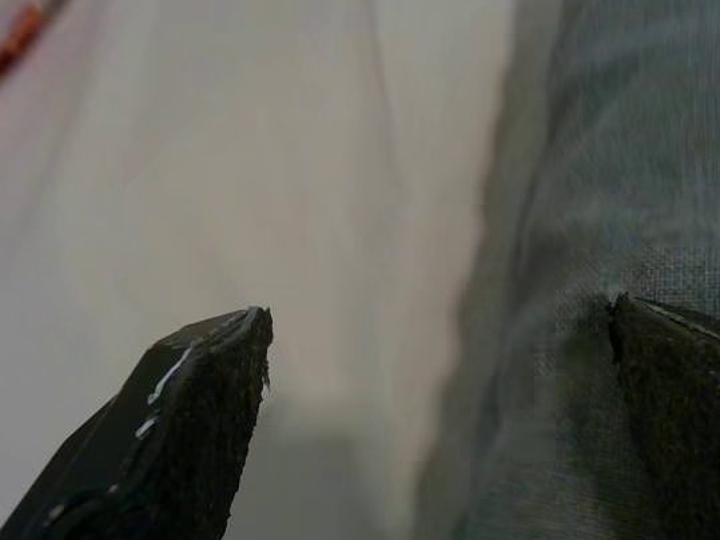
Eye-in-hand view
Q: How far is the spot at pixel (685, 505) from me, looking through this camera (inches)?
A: Approximately 3.0 in.
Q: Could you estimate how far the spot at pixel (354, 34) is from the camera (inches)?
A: Looks like 12.7 in.
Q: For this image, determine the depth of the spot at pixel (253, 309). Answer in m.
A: Close to 0.108 m.
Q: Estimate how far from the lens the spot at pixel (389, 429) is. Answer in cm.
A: Estimated at 19.7 cm.
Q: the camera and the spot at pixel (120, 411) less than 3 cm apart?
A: No.
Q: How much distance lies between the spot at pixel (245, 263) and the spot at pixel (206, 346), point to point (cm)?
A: Best guess: 16.1 cm.
